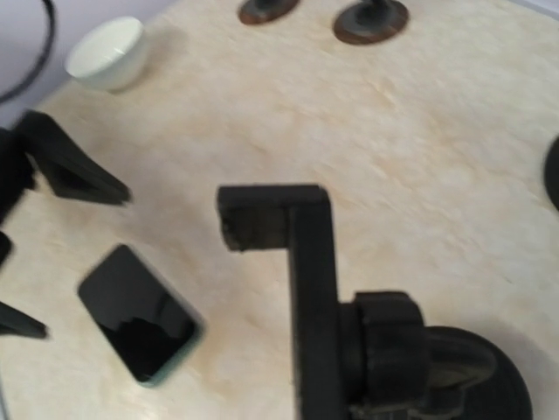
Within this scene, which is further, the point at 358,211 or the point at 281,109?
the point at 281,109

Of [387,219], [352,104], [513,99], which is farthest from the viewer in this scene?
[352,104]

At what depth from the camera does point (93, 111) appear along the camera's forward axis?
0.600 metres

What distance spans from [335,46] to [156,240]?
0.301 m

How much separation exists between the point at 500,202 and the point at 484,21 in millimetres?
244

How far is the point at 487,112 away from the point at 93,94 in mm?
536

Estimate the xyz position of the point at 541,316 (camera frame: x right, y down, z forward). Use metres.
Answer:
(0.188, 0.075, 0.282)

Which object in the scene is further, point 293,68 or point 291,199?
point 293,68

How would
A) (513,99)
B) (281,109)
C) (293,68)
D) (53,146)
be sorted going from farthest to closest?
(293,68)
(281,109)
(513,99)
(53,146)

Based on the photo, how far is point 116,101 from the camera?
59.2 cm

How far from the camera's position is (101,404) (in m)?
0.350

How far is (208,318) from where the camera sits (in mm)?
365

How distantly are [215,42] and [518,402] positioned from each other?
549mm

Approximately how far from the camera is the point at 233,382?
32.8 cm

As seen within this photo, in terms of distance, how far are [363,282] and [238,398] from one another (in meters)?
0.130

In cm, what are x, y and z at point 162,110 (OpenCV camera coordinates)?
(-14.2, -12.5, 54.4)

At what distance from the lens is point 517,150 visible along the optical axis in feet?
1.173

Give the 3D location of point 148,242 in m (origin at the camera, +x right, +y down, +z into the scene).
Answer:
(-0.126, 0.032, 0.432)

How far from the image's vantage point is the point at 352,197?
386mm

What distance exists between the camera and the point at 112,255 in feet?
1.405

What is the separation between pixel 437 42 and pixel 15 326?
18.55 inches

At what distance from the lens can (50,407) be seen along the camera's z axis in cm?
36.3
